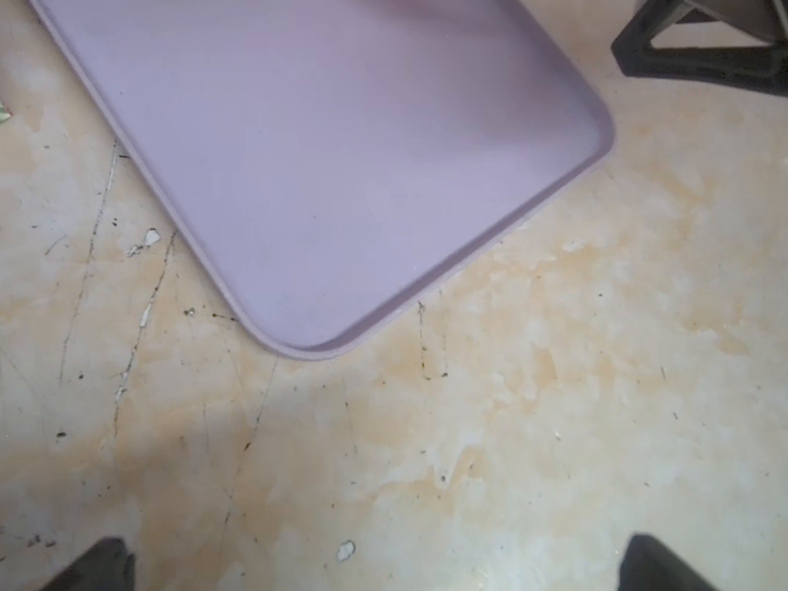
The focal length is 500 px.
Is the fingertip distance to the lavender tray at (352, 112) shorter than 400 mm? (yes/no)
Yes.
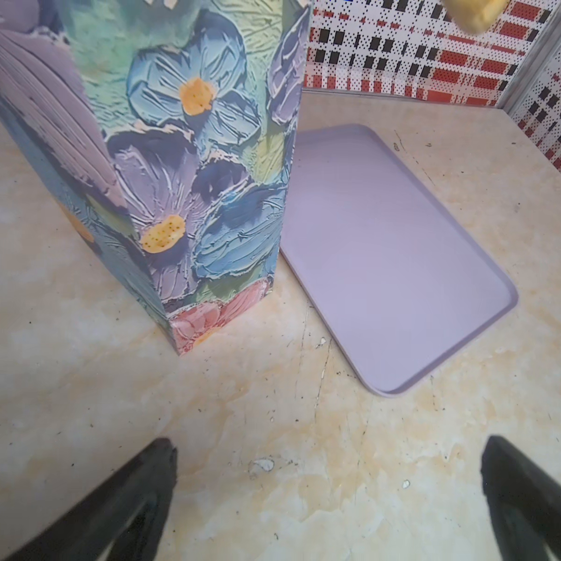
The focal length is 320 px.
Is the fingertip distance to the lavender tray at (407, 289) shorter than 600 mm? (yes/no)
Yes.
